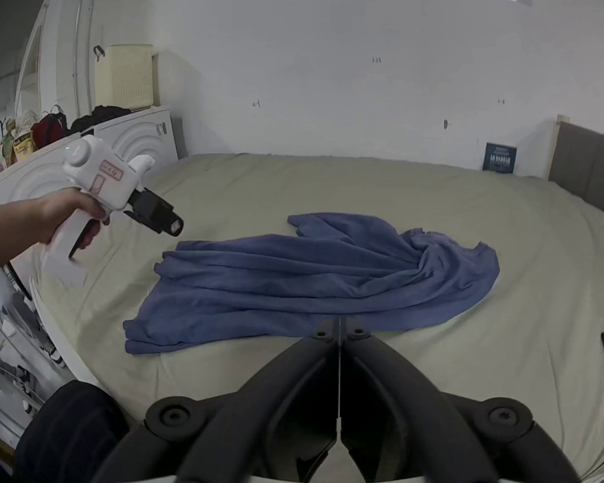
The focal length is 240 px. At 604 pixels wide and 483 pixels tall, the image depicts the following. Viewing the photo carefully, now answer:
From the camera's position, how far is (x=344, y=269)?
1.236ft

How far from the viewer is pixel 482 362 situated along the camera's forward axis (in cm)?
22.4

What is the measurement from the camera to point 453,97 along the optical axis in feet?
2.599

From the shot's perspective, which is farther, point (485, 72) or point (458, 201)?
point (485, 72)

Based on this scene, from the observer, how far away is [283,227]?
54.5cm

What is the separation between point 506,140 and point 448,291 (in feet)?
3.442

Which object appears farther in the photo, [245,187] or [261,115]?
[261,115]

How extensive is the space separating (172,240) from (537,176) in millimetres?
1565

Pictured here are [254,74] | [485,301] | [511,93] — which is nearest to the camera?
[485,301]

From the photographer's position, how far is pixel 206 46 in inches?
41.40

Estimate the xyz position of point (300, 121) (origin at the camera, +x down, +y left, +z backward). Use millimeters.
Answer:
(-613, 23, -1131)

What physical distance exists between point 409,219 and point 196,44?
1.583m

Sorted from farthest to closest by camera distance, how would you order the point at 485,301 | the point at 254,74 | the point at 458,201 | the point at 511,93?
the point at 254,74, the point at 511,93, the point at 458,201, the point at 485,301

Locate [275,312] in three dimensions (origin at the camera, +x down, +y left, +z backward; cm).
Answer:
(10.1, 4.0, -33.2)

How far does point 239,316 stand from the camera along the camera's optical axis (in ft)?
1.083

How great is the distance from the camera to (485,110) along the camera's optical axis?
0.758 m

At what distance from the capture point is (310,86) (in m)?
1.012

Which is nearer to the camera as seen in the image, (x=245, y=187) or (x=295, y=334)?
(x=295, y=334)

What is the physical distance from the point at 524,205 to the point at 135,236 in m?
1.148

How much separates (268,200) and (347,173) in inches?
13.07

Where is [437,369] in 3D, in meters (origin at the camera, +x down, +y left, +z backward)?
(0.164, -0.160, -0.238)

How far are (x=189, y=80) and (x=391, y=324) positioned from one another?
1697 millimetres

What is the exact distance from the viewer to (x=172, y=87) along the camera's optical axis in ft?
4.207
